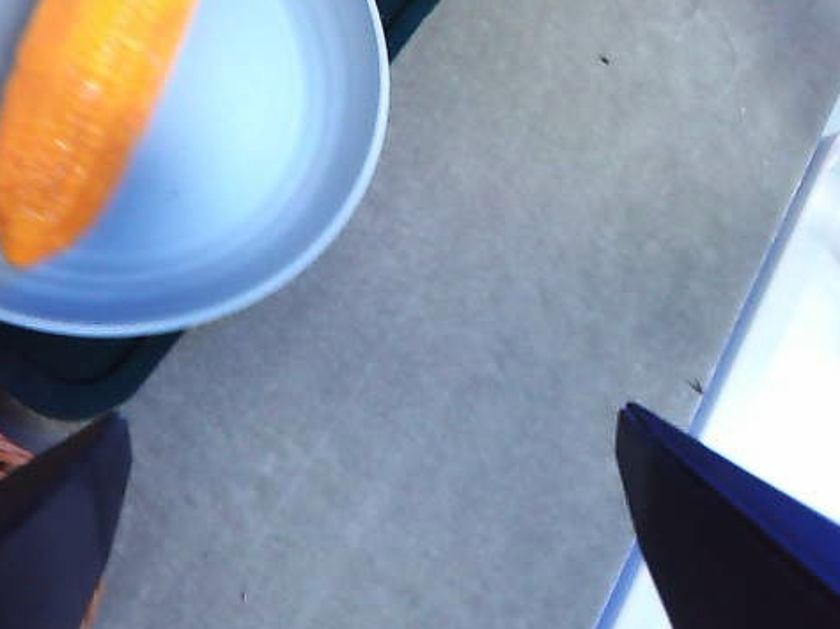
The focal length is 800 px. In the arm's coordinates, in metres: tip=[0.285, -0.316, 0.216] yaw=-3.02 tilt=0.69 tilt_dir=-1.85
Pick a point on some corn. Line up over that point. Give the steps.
Corn: at (108, 22)
Going straight down, the gripper lands at: (225, 449)
Offset right in the picture ≈ -0.050 m
Offset up in the picture ≈ 0.132 m
Picture right, in the arm's axes = (cos(yaw), sin(yaw)) = (cos(-3.02), sin(-3.02)) = (-0.993, -0.121)
Picture up, in the arm's axes = (-sin(yaw), cos(yaw)) = (0.121, -0.993)
Move = offset right · picture right + offset up · picture up = -0.050 · (-0.993, -0.121) + 0.132 · (0.121, -0.993) = (0.066, -0.125) m
Goal = tip + move = (0.285, -0.316) + (0.066, -0.125) = (0.351, -0.441) m
Distance to move = √(0.066² + (-0.125)²) = 0.141 m
Lined up to begin with (within 0.02 m)? 0.141 ≥ 0.02, so no
